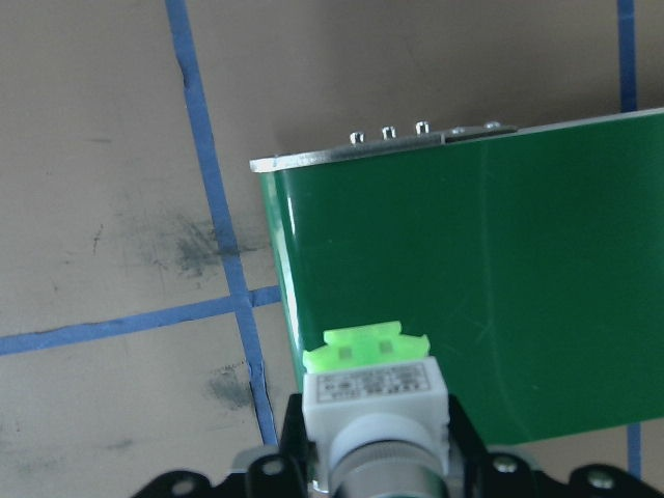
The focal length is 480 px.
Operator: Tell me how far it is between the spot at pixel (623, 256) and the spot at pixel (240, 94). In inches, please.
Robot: 8.2 inches
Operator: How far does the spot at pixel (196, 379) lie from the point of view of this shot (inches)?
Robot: 11.4 inches
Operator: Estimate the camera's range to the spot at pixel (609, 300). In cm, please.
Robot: 22.4 centimeters
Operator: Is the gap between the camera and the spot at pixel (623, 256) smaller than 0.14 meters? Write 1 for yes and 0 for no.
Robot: 0
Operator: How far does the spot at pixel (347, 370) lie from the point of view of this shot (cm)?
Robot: 14.7 centimeters
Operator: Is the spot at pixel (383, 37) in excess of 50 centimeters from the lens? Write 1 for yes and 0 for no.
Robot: 0
